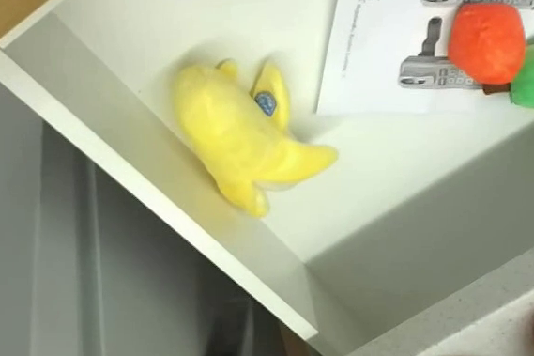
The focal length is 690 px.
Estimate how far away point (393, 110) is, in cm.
52.9
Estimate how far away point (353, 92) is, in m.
0.510
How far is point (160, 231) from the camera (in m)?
0.680
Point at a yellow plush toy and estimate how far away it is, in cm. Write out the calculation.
Pixel: (233, 120)
Opposite edges: (202, 65), (286, 183)
Apparent span = sqrt((286 - 202)^2 + (183 - 65)^2) = 145 px
True span ≈ 10.3 cm
Distance from the camera = focal length * true span / apparent span = 690 * 10.3 / 145 = 49.0 cm
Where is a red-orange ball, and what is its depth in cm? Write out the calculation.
Pixel: (487, 42)
Opposite edges: (487, 4), (487, 84)
Apparent span = 84 - 4 = 80 px
True span ≈ 5.4 cm
Distance from the camera = focal length * true span / apparent span = 690 * 5.4 / 80 = 46.6 cm
